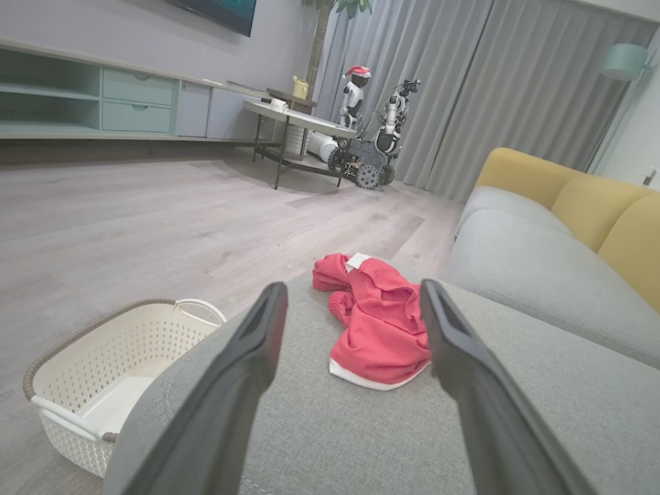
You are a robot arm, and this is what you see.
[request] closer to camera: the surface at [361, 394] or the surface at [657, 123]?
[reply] The surface at [361, 394]
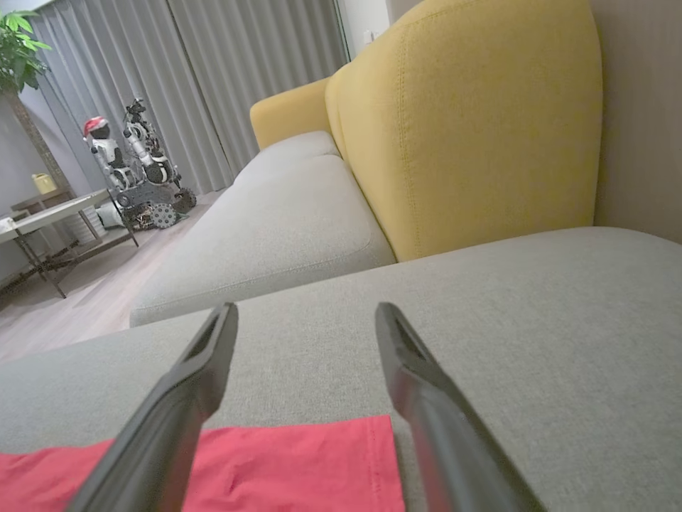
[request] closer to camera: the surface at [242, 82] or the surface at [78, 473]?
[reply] The surface at [78, 473]
